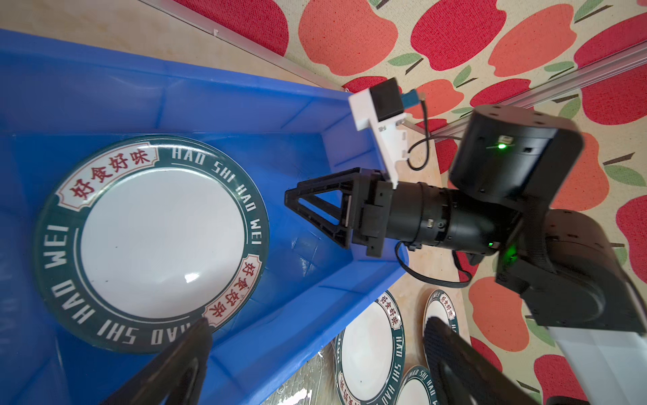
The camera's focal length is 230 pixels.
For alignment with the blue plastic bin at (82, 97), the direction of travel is left.
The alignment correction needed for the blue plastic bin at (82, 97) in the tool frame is 16.4 cm to the left and 7.5 cm up.
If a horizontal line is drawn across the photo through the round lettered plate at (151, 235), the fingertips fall below it.
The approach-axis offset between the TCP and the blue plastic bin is 11.2 cm.
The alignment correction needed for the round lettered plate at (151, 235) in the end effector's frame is 15.0 cm to the left and 3.3 cm down.
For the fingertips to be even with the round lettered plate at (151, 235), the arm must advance 11.0 cm.
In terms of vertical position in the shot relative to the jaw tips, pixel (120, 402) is further down.
